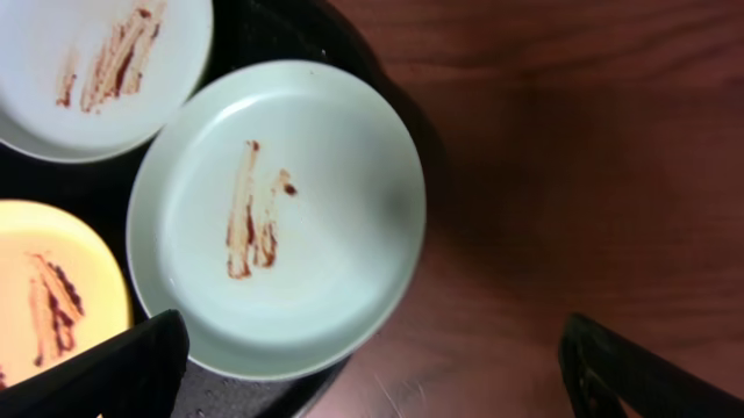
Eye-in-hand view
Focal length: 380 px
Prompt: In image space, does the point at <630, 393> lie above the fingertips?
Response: No.

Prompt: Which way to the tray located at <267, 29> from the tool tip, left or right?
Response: Left.

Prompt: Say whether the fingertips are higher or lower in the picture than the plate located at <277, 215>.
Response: Lower.

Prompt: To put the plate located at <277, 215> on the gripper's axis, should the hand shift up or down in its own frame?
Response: Down.

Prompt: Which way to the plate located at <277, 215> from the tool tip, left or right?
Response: Left.

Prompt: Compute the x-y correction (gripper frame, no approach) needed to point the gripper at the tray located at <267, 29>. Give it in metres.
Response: Left 0.072 m / up 0.076 m.

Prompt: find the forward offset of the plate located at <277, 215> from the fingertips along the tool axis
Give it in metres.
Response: Roughly 0.131 m.

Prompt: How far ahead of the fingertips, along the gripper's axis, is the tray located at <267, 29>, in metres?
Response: Roughly 0.218 m.

